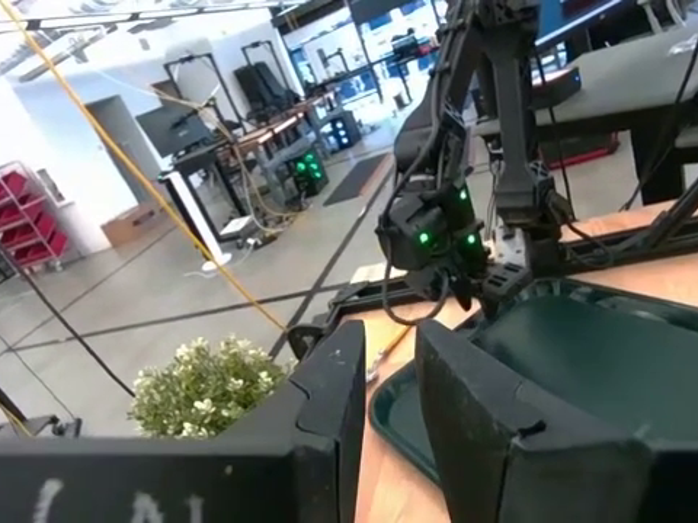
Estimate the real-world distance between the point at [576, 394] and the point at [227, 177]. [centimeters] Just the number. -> 507.1
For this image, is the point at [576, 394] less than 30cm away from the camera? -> No.
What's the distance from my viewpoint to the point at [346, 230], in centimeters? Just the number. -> 418.7
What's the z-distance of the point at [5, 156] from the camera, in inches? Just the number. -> 232.6
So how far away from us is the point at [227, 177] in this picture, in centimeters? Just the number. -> 521.7
